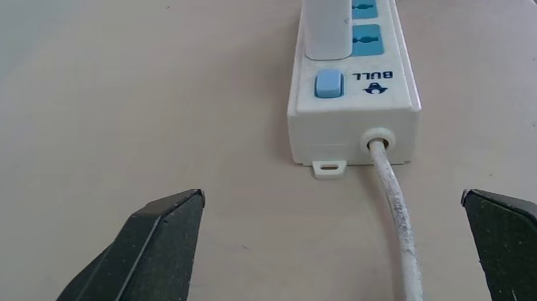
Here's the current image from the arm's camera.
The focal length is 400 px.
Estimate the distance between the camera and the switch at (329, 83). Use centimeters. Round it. 17cm
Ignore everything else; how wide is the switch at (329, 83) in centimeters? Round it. 1cm
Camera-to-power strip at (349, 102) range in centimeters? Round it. 17cm
